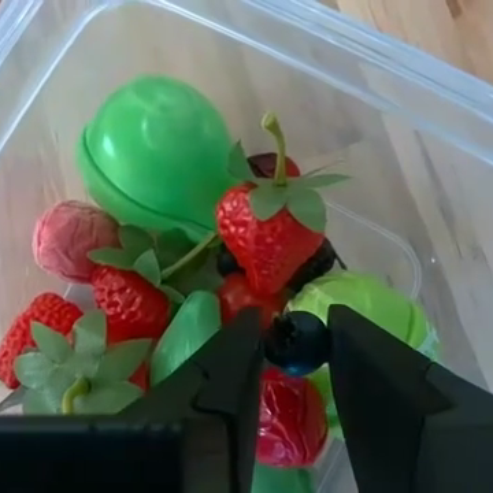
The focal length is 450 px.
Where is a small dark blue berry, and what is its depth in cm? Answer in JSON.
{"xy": [296, 336], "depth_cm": 9.9}
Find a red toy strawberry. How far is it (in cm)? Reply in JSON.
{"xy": [273, 207], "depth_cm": 12.9}
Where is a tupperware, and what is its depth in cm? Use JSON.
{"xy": [488, 207], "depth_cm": 17.4}
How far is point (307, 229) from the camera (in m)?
0.132
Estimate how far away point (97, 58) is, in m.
0.184
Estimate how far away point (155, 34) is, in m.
0.185
